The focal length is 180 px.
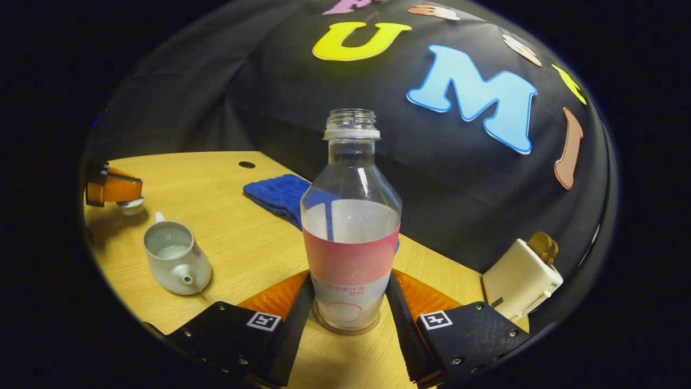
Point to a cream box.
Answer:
(522, 279)

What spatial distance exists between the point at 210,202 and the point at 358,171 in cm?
35.2

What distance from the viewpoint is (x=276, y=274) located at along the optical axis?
205mm

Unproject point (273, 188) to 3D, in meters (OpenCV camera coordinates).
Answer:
(-0.165, -0.016, 0.386)

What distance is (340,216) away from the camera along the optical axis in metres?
0.088

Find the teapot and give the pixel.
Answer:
(171, 259)

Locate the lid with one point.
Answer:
(131, 206)

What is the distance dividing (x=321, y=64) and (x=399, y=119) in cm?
36.5

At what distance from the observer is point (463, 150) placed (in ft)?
1.131

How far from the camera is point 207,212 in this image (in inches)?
10.17

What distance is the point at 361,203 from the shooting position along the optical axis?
0.088 meters

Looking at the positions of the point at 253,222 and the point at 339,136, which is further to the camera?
the point at 253,222

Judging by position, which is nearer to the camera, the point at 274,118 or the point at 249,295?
the point at 249,295

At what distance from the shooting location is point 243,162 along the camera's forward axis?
0.551 m

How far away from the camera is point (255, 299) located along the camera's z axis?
86mm

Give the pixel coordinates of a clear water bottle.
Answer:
[350, 236]

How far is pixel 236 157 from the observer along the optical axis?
597 mm

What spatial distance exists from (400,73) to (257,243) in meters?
0.558

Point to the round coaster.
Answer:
[325, 325]

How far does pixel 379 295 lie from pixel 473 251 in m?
0.424

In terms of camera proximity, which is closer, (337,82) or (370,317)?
(370,317)

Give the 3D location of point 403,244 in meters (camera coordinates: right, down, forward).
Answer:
(0.145, 0.144, 0.415)
